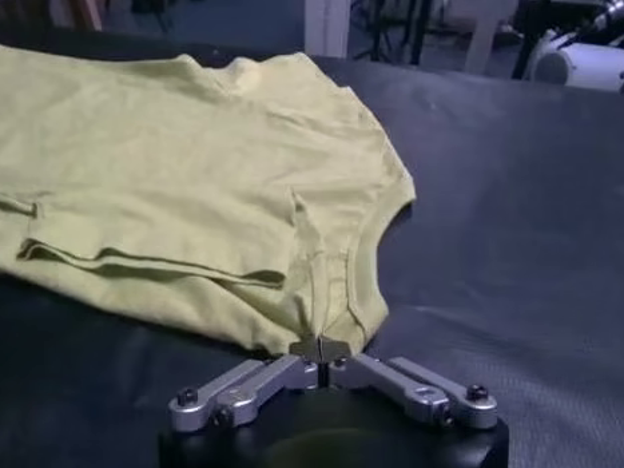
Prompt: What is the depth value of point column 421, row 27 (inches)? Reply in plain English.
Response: I'd say 83.1 inches.

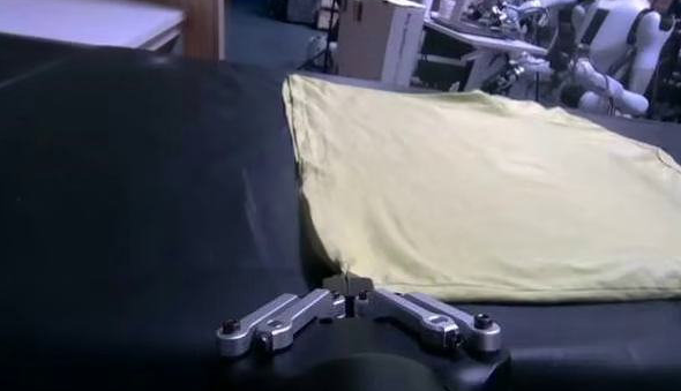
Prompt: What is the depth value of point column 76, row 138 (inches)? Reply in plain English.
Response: I'd say 14.6 inches.

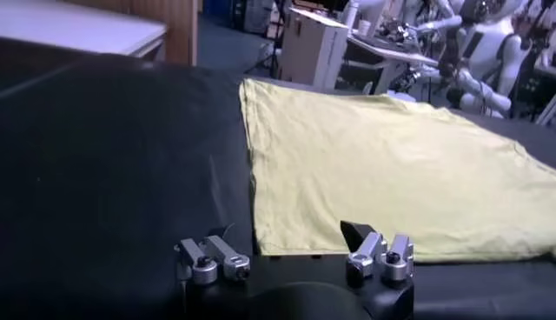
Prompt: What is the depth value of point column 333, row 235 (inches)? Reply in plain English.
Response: I'd say 11.2 inches.

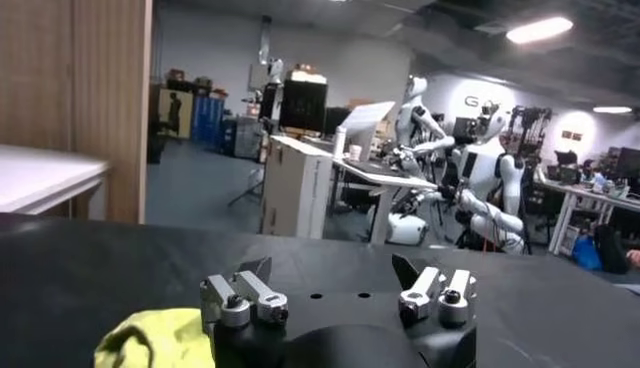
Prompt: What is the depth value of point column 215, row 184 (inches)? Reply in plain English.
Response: I'd say 161.0 inches.

